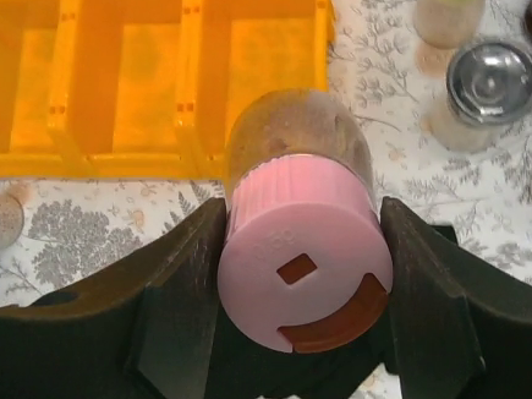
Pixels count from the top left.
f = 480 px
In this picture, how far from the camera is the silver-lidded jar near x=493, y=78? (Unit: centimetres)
It's 32.1 centimetres away.
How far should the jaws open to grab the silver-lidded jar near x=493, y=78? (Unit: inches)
Probably around 2.2 inches.
